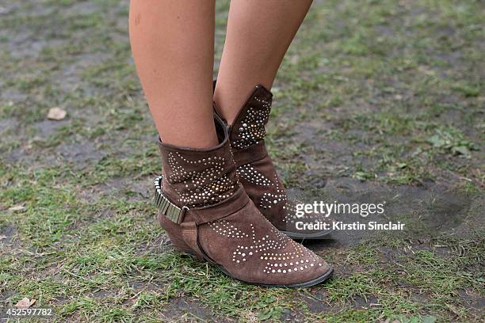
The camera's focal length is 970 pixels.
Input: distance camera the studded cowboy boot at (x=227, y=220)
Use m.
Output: It's roughly 1.386 meters from the lens.
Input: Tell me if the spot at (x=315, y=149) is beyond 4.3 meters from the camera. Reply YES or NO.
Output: NO
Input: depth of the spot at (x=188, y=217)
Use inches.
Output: That's 55.0 inches.
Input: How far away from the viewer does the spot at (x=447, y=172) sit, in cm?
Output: It's 172.7 centimeters away.
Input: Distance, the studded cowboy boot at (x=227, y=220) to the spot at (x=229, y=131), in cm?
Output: About 13.9 centimeters apart.
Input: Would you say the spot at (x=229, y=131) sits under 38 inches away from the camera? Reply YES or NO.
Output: NO
